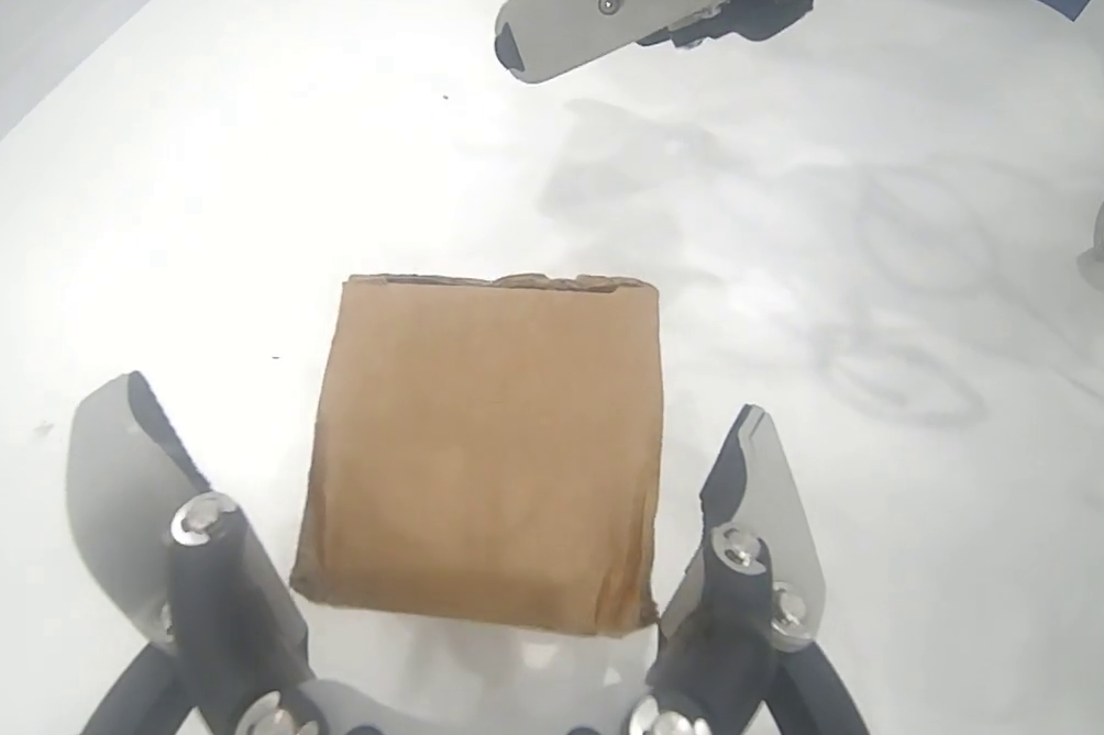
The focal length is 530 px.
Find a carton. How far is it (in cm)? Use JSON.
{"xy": [485, 458], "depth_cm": 11.8}
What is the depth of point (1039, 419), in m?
0.19
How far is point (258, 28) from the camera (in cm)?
33.0
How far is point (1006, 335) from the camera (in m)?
0.20
